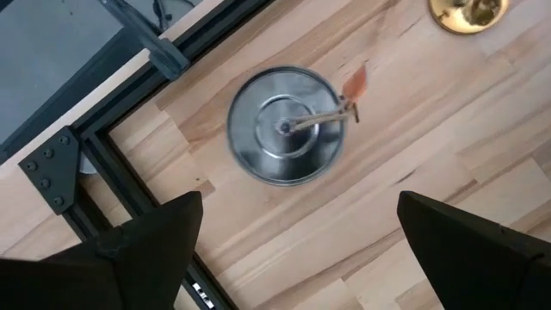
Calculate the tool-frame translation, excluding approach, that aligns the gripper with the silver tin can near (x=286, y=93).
5 millimeters to the left, then 34 millimeters up.
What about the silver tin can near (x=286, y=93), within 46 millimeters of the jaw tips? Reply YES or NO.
NO.
